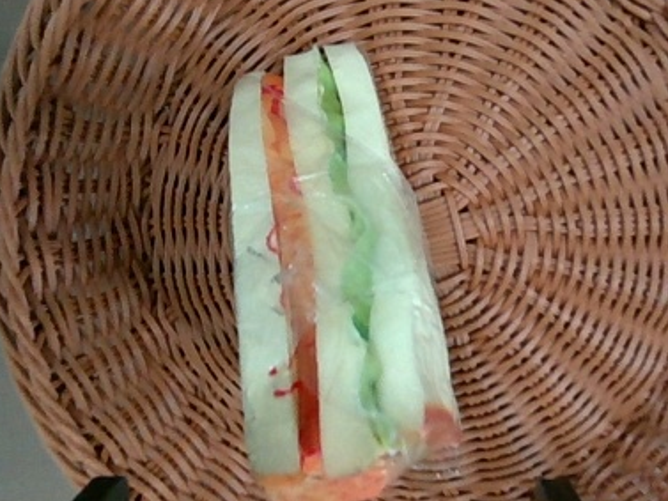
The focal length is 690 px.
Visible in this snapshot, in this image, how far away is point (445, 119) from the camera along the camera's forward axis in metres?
0.249

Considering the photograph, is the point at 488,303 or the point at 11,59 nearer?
the point at 11,59

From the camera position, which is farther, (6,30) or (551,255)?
(6,30)

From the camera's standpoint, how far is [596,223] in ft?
0.795

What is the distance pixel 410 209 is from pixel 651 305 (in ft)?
0.339

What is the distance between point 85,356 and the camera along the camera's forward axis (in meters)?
0.257

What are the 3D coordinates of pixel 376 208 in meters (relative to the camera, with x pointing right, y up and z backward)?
(0.012, 0.012, -0.190)

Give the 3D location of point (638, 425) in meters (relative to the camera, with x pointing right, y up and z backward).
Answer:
(0.116, -0.067, -0.250)

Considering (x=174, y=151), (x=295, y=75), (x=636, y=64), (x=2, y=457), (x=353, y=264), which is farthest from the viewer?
(x=2, y=457)

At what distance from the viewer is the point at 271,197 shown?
19.2 cm

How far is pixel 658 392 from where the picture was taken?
0.818ft

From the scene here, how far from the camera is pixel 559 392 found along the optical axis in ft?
0.827

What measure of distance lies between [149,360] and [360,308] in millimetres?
129

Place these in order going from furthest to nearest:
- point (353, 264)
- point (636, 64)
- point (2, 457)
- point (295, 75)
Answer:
point (2, 457), point (636, 64), point (295, 75), point (353, 264)

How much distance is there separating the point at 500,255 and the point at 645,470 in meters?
0.094

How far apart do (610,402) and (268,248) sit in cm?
15.1

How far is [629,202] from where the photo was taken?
24.1cm

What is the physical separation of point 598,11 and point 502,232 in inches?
3.34

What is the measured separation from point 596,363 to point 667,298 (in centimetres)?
3.5

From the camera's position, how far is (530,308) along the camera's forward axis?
251 millimetres

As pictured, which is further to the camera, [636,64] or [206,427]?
[206,427]

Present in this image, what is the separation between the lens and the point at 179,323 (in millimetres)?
279

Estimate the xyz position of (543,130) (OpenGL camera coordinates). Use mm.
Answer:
(75, 43, -242)
